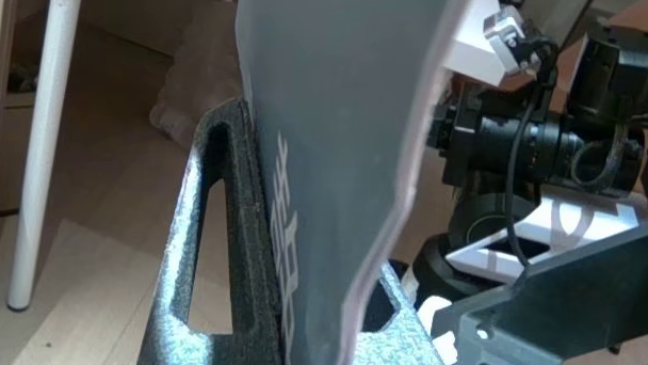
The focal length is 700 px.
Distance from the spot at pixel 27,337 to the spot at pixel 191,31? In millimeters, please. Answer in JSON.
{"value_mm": 854}
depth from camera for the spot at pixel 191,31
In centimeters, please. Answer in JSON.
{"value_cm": 166.2}
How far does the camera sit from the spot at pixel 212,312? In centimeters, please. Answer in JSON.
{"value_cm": 133.8}
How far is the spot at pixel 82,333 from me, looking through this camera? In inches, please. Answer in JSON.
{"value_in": 46.2}
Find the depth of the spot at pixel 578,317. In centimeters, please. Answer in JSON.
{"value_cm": 31.2}
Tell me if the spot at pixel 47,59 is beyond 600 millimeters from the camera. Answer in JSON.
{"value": true}
